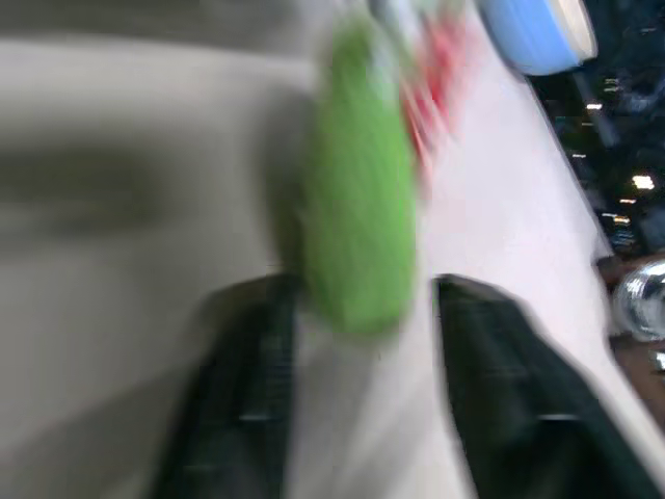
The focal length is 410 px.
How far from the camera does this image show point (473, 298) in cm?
8.0

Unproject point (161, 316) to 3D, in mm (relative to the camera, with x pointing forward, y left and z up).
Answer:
(78, 31, -13)

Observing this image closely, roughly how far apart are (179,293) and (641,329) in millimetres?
394

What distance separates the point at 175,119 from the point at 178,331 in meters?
0.049

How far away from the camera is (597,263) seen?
39.8 cm

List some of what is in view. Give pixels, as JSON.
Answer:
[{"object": "green plush keychain", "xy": [358, 177]}]

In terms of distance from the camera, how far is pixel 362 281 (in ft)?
0.285

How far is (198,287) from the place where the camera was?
0.278 feet

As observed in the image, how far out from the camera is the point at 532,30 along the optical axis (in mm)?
376

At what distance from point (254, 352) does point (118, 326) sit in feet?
0.085

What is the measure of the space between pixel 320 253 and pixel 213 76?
0.057m

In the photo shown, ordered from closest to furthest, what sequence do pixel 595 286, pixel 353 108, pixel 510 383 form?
pixel 510 383
pixel 353 108
pixel 595 286

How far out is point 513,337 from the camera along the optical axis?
70 mm

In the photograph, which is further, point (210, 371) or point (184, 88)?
point (184, 88)

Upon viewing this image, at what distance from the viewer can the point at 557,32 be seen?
0.363 meters

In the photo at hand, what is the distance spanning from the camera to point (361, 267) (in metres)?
0.087

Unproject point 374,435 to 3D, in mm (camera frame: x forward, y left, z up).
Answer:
(102, -12, -47)

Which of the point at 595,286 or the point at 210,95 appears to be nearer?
the point at 210,95
